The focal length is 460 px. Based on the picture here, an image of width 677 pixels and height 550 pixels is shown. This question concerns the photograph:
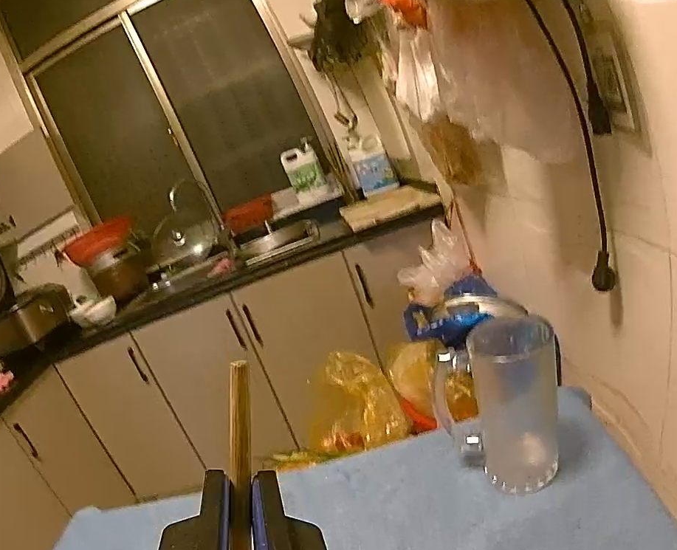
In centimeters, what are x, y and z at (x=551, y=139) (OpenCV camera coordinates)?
(26.1, -17.1, 48.9)

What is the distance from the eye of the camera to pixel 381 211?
4.529ft

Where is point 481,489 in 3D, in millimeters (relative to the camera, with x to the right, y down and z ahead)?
(149, 196, 393)

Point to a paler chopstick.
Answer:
(239, 447)

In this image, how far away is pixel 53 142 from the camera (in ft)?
5.543

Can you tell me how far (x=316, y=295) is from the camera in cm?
137.1

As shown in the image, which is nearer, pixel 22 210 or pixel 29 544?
pixel 29 544

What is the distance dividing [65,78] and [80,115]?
21.0 cm

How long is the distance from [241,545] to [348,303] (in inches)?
50.69

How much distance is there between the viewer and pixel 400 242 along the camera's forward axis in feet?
4.403

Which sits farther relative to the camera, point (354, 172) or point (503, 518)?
point (354, 172)

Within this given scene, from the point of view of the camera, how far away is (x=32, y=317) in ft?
4.272

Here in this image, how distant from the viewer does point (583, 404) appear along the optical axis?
1.490 ft

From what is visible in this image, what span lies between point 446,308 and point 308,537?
0.827 meters

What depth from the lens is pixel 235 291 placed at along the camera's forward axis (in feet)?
4.429

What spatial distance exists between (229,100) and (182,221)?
56.8 cm

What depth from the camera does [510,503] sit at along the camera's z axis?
363 mm
